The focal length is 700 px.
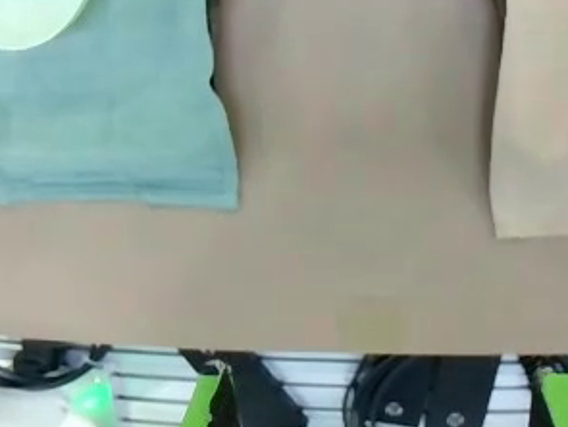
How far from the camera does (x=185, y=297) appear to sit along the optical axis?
1.703 ft

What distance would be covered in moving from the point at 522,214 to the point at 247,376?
0.348 m

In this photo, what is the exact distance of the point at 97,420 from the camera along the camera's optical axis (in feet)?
2.435

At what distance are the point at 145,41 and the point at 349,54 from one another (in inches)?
5.35

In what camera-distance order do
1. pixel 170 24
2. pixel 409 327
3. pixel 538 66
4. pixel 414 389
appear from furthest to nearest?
1. pixel 414 389
2. pixel 409 327
3. pixel 170 24
4. pixel 538 66

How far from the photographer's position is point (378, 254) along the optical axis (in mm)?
482

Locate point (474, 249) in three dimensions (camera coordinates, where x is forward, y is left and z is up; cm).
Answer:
(46.8, -13.0, -2.5)

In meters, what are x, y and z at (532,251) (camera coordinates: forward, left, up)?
(0.462, -0.171, -0.026)

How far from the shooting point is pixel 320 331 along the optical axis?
1.671 ft

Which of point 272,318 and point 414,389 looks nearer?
point 272,318

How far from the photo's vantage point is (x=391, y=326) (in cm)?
49.8

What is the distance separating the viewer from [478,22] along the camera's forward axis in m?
0.417

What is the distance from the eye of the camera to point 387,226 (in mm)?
473

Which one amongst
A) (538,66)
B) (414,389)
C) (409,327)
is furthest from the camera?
(414,389)

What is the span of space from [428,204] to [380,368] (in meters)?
0.252

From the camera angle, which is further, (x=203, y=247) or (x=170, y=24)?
(x=203, y=247)

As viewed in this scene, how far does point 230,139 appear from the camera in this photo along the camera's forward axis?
448 mm

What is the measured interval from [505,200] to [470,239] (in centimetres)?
3.7

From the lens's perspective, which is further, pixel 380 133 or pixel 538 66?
pixel 380 133

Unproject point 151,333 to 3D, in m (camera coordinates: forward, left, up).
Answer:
(0.536, 0.105, -0.093)

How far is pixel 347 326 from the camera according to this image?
0.504 metres

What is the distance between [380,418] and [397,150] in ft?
1.101

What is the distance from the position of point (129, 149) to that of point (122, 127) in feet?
0.051
